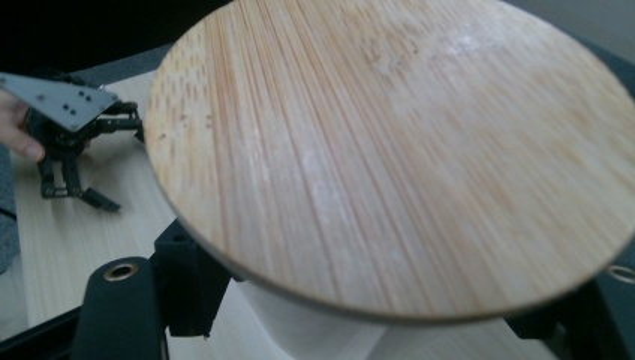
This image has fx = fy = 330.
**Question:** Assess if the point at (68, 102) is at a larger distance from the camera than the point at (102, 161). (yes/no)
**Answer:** No.

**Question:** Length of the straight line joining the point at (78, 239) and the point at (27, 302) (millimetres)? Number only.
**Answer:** 73

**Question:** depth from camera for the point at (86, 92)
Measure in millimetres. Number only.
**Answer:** 335

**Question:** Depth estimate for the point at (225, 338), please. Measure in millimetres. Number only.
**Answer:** 320

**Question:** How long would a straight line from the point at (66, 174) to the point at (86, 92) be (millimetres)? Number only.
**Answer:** 96

